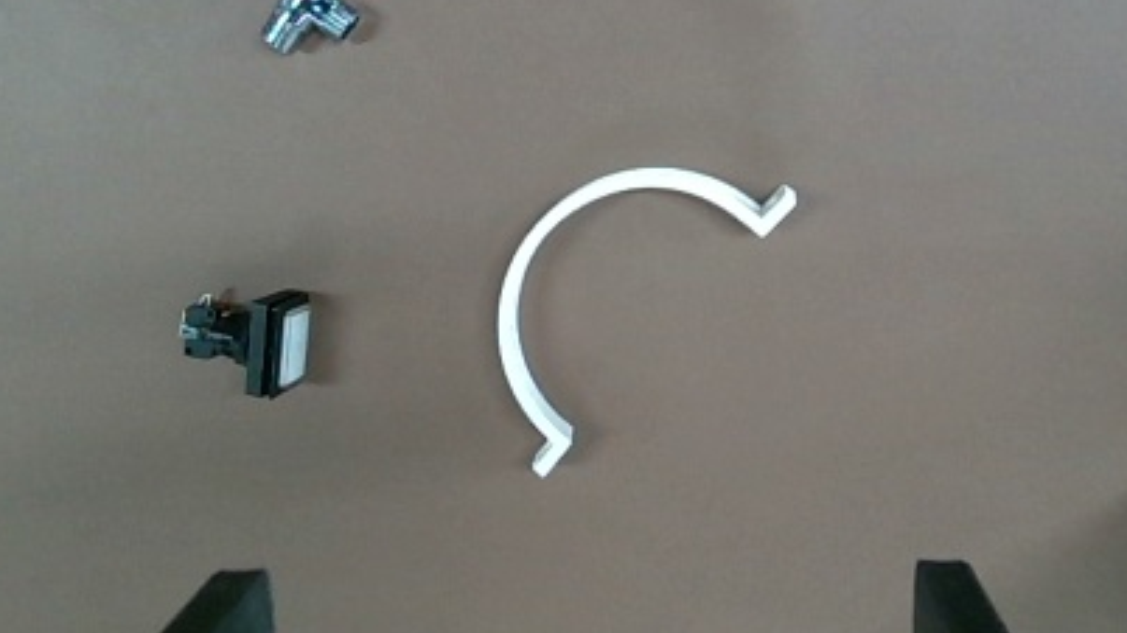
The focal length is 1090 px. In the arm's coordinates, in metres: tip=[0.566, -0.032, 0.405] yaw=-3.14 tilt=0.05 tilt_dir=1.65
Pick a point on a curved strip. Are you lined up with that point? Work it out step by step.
Curved strip: pixel (755, 214)
Going straight down, the gripper lands at: (645, 190)
Error right in the picture ≈ 0.057 m
Error up in the picture ≈ -0.012 m
Picture right, in the arm's axes = (cos(yaw), sin(yaw)) = (cos(-3.14), sin(-3.14)) = (-1.000, -0.002)
Picture up, in the arm's axes = (-sin(yaw), cos(yaw)) = (0.002, -1.000)
Move = error right · picture right + error up · picture up = 0.057 · (-1.000, -0.002) + (-0.012) · (0.002, -1.000) = (-0.057, 0.012) m
Target = tip + move = (0.566, -0.032) + (-0.057, 0.012) = (0.509, -0.020) m
Length of the move = √((-0.057)² + 0.012²) = 0.058 m
Lined up (within 0.02 m)? 0.058 ≥ 0.02, so no
